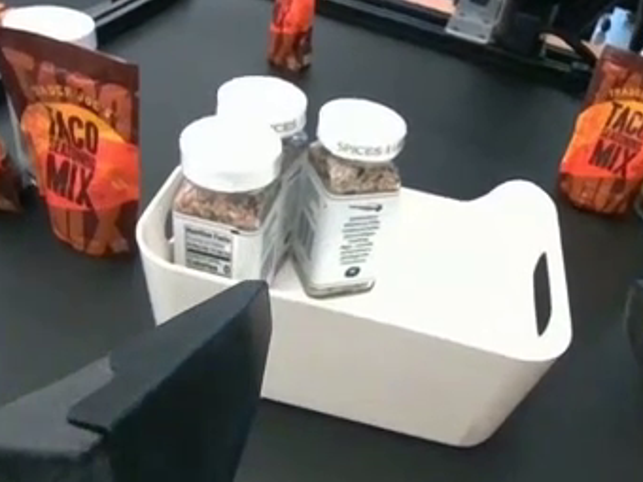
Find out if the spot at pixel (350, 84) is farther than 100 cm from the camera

Nope

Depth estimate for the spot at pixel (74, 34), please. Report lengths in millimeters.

348 mm

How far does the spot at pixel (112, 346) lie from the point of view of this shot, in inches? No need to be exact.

13 in

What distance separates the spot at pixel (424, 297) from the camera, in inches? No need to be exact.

15 in

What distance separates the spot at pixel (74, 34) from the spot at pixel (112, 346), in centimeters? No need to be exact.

17 cm

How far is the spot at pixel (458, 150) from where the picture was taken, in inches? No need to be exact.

21 in

